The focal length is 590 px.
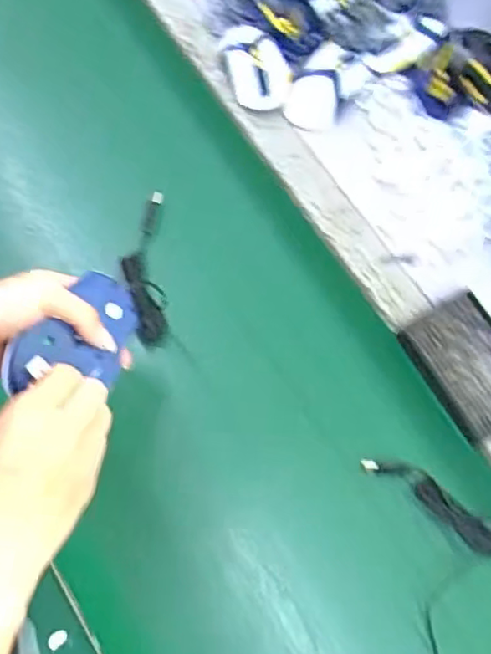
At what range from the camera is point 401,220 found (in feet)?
2.14

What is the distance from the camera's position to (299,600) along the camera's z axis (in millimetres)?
550

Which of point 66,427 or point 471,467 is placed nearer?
point 66,427

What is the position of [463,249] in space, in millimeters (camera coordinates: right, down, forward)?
(237, -84, 643)

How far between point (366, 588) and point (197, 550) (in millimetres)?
162

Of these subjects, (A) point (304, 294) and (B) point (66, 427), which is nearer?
(B) point (66, 427)

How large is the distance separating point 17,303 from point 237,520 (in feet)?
1.02

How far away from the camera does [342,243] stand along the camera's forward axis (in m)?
0.65

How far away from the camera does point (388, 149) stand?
2.179 ft

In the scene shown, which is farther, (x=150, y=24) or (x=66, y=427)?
(x=150, y=24)

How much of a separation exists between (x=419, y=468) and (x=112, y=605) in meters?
0.31

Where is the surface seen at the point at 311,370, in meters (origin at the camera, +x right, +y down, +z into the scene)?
(0.067, 0.045, 0.596)

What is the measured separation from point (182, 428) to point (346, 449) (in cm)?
16.4

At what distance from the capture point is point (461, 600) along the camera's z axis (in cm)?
53.7

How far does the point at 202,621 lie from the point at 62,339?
0.30m

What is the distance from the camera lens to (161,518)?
0.57m

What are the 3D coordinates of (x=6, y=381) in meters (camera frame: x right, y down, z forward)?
(-0.162, 0.037, 0.396)

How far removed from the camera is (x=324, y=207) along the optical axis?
0.66 meters

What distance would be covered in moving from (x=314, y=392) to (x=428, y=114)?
1.143 ft

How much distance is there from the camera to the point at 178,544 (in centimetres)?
56.8

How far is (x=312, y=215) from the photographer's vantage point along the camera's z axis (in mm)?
651

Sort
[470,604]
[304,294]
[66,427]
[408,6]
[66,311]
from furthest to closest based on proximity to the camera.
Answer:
[408,6]
[304,294]
[470,604]
[66,311]
[66,427]

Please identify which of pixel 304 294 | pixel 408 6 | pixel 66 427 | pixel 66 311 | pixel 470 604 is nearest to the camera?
pixel 66 427
